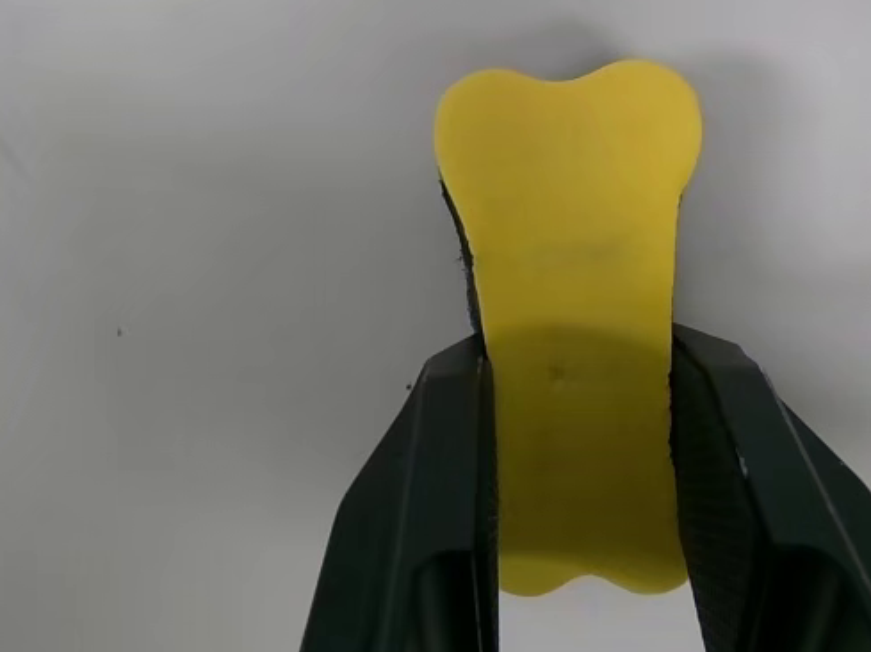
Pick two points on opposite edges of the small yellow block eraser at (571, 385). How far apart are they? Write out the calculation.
Real span ≈ 6.2 cm
Opposite edges: (567, 81), (574, 577)
Span in the image = √((574 − 567)² + (577 − 81)²) = 496 px
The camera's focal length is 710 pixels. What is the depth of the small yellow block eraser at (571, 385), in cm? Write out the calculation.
Distance from the camera = focal length × real span ÷ span in the image = 710 × 6.2 ÷ 496 = 8.9 cm
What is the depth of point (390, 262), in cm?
11.1
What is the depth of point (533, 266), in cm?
8.6
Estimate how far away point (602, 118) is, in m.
0.084
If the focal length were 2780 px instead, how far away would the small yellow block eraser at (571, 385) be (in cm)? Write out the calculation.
Distance from the camera = focal length × real span ÷ span in the image = 2780 × 6.2 ÷ 496 = 34.8 cm
